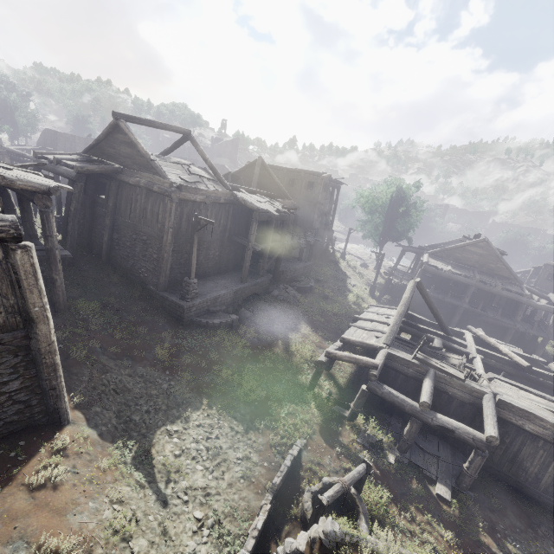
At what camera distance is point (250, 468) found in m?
9.52

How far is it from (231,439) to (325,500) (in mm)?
4194

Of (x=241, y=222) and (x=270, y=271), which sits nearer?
(x=241, y=222)

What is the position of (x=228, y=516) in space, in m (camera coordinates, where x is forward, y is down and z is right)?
(8.02, 6.93, -1.39)

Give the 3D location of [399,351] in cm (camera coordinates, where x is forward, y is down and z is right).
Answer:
(1410, 381, 624)

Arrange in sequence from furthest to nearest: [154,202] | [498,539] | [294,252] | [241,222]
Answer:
[294,252]
[241,222]
[154,202]
[498,539]

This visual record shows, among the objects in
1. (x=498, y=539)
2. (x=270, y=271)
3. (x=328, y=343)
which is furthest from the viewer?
(x=270, y=271)

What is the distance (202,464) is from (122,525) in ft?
10.9

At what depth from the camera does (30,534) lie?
5.14 m

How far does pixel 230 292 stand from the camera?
1770 cm

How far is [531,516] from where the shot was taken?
35.0 ft

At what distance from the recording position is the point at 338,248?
5050 centimetres

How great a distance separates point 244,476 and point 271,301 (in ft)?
42.1

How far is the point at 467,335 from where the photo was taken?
19.2 meters

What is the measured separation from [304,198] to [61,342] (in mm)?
25821

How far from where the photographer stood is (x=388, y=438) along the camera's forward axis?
1238cm

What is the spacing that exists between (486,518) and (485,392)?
175 inches

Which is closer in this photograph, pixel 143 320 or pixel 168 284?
pixel 143 320

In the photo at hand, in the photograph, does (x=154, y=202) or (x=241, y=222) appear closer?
(x=154, y=202)

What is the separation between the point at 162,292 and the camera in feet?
51.7

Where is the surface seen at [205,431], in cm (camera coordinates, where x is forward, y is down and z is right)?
(1026, 572, -264)

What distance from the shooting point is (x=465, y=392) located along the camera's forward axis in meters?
12.3

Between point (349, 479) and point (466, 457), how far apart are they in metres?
7.92
